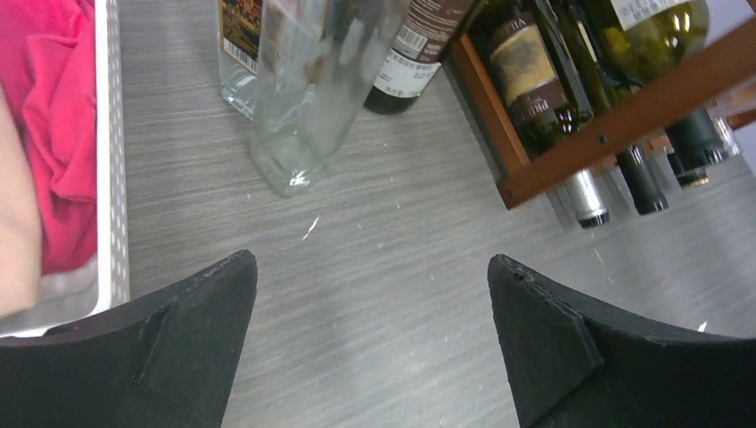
Prompt: If the robot collected items in top-down order as shown in the photo, which of the black cap @ (x=594, y=222) or the wine bottle @ (x=646, y=33) would be collected earlier?
Response: The wine bottle

Prompt: Panning which way, right or left, would carry the black cap @ (x=594, y=222) out of view before it ever reaches the centre?
Response: Left

Prompt: With y measured upward from the image's bottom edge, which of the black cap @ (x=594, y=222) or the wine bottle @ (x=646, y=33) comes first when sorting by y descending?
Response: The wine bottle

Prompt: Pushed sideways the long way to the frame's border, which border does the white basket @ (x=61, y=309) hit, left or right?
Response: Right

Prompt: If this photo were mirrored side-to-side, on which side of centre would the wine bottle @ (x=646, y=33) be: left or right?
Response: Left

